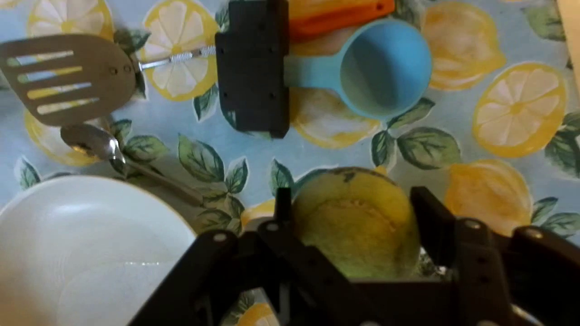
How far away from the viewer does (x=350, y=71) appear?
26.5cm

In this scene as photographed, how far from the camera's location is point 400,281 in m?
0.096

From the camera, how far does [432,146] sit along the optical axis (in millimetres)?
289

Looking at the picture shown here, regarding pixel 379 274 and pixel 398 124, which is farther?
pixel 398 124

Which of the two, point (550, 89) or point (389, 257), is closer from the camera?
point (389, 257)

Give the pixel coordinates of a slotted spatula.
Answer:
[73,77]

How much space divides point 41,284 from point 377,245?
0.348m

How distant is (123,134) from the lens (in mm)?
300

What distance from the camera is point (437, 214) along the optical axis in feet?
0.443

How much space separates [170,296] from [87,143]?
0.247 m

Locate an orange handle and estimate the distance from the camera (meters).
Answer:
[339,17], 0.260 meters

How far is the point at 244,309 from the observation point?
33.4 centimetres

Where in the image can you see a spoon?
(94, 141)

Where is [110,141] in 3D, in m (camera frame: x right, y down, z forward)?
(-0.160, -0.022, 0.294)

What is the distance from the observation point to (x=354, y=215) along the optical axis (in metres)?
0.140

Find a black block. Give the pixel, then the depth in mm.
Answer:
(253, 68), 232 mm

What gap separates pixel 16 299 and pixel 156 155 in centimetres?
19.6

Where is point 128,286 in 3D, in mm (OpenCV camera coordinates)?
(-161, 119, 328)

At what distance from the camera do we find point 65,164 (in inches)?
12.06

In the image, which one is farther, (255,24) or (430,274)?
(430,274)

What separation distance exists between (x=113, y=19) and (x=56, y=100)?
8.2cm

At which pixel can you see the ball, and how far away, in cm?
[356, 231], 13.8 cm
